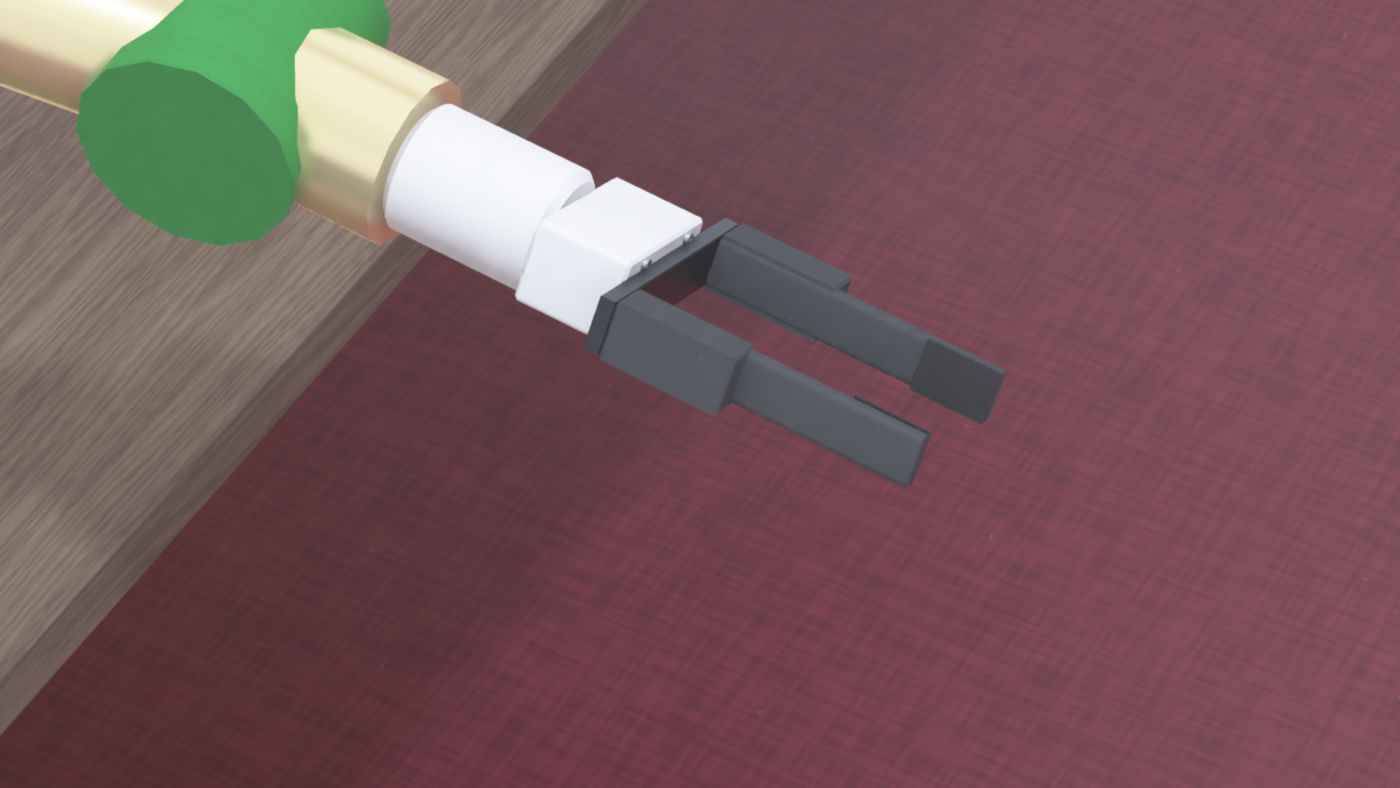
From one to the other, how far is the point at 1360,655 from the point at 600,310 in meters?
1.261

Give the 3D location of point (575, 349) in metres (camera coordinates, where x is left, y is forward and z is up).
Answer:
(0.077, 2.765, 0.028)

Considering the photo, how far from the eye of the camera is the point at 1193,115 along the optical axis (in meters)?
2.915

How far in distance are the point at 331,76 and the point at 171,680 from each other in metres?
1.169

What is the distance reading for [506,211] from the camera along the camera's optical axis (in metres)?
1.437

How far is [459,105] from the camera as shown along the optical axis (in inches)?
58.45

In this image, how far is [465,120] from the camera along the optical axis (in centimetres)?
145.6

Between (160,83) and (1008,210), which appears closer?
(160,83)

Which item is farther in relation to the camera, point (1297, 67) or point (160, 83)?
point (1297, 67)

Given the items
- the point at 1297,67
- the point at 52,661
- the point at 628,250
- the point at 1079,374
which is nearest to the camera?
the point at 628,250

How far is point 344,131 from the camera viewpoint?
56.92 inches

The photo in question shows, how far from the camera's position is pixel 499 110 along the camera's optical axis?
1899 mm

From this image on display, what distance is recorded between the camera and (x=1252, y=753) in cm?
252.7

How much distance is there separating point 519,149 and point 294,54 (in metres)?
0.080

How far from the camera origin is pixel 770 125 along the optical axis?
2.911 metres

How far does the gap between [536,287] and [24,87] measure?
0.185m

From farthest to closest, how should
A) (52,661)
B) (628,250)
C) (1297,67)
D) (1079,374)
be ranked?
(1297,67), (1079,374), (52,661), (628,250)

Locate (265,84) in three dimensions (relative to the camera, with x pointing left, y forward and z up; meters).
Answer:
(0.140, 1.442, 0.100)

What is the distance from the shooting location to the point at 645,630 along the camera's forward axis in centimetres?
259.8

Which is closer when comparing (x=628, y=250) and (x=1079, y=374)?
(x=628, y=250)

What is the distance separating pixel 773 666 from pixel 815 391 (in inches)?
47.12

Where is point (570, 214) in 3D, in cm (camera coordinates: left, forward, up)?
(4.2, 143.5, 5.8)

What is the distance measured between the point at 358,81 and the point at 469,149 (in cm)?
4.3
